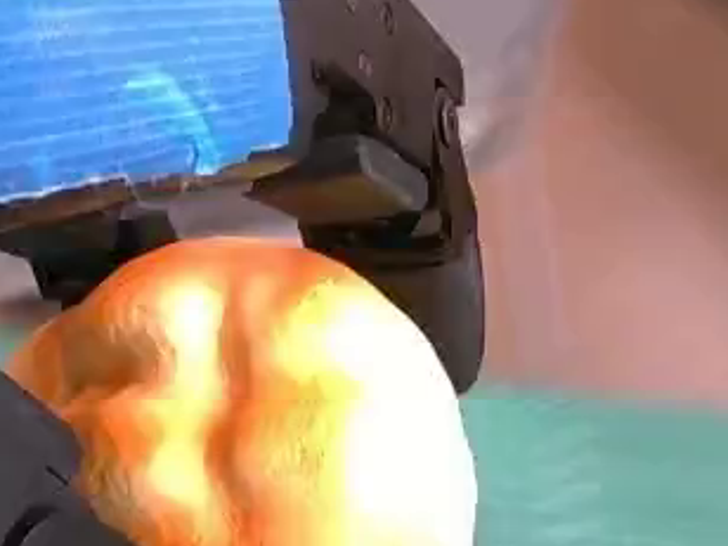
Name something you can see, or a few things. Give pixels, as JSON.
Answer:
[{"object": "round golden bun", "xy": [263, 469]}]

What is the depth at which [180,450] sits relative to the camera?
0.367 ft

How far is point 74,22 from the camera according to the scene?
0.067 m

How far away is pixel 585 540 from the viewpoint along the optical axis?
31.7 centimetres

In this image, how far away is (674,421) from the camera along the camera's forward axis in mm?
368

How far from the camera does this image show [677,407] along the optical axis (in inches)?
14.75

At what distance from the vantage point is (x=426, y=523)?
119 mm

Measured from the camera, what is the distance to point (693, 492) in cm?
33.8

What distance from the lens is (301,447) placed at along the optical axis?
108 mm
